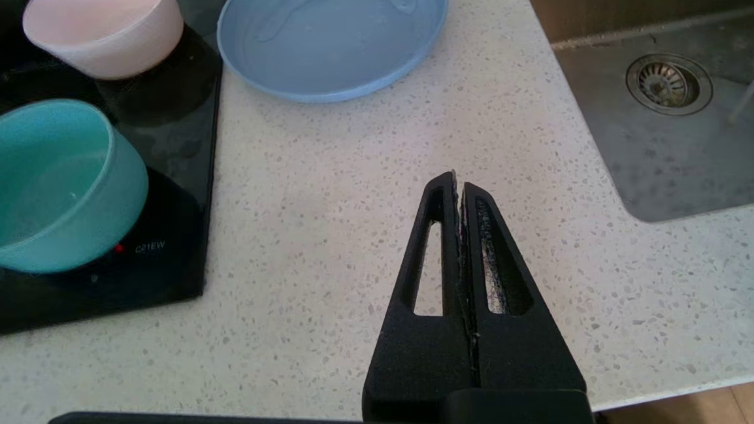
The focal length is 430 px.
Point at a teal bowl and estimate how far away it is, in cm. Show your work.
Position in the image: (70, 176)
Endpoints: (71, 100), (71, 268)
Size in the image = 268 - 100 = 168 px
True size ≈ 11.8 cm
Distance = focal length · true size / size in the image = 430 · 11.8 / 168 = 30.2 cm
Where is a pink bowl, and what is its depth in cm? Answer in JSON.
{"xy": [102, 19], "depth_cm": 39.8}
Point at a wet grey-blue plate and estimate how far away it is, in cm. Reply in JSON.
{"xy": [329, 29], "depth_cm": 39.6}
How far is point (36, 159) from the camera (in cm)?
32.0
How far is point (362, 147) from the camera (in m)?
0.33
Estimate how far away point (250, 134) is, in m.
0.35
